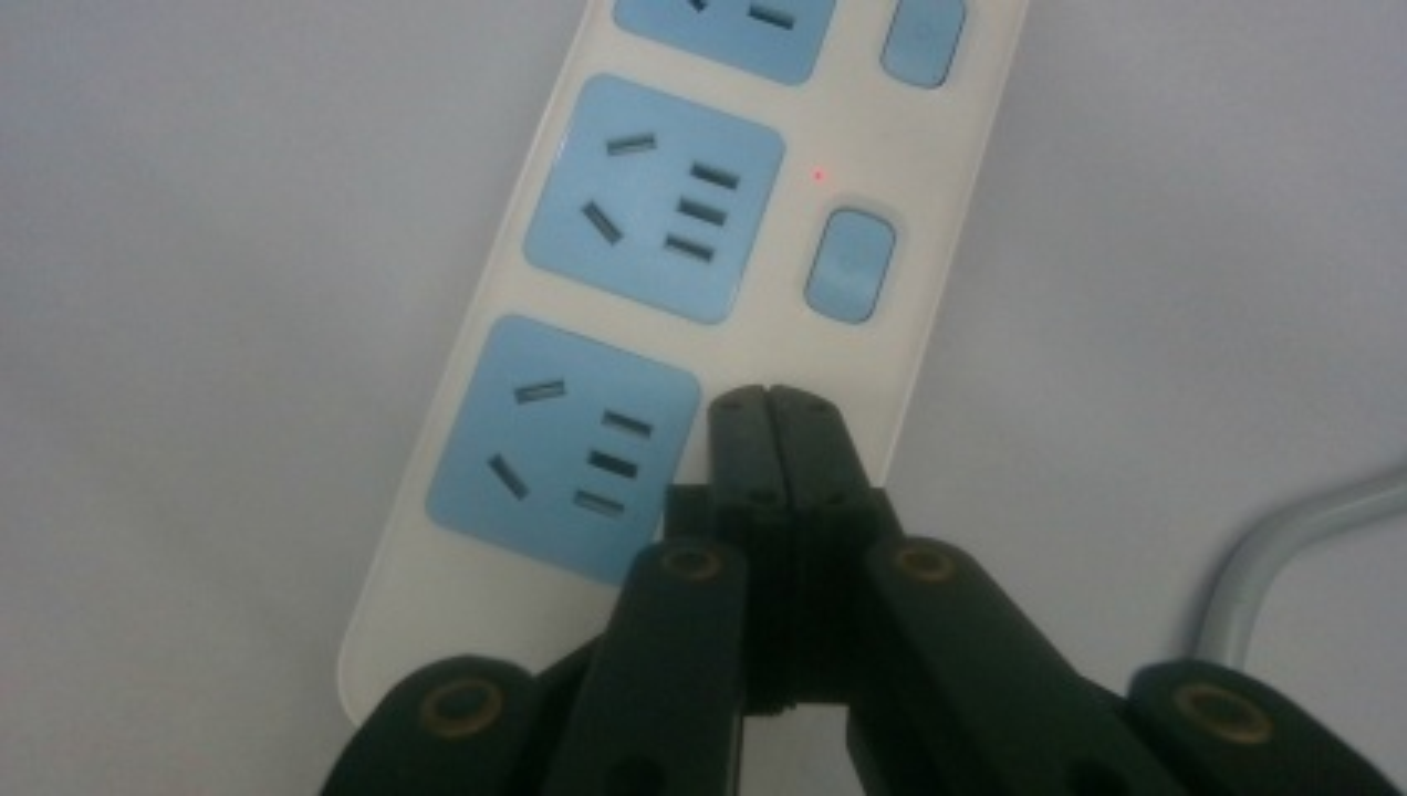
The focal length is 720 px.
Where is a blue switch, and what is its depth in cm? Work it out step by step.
Pixel: (851, 260)
Edge pixels: (832, 318), (867, 214)
Apparent span = sqrt((867 - 832)^2 + (318 - 214)^2) = 110 px
Actual span: about 1.8 cm
Distance = focal length * actual span / apparent span = 720 * 1.8 / 110 = 11.8 cm
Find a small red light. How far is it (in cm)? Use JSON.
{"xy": [817, 174], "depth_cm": 11.6}
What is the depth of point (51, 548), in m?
0.134
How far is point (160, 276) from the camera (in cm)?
14.0
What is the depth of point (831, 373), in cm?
11.3
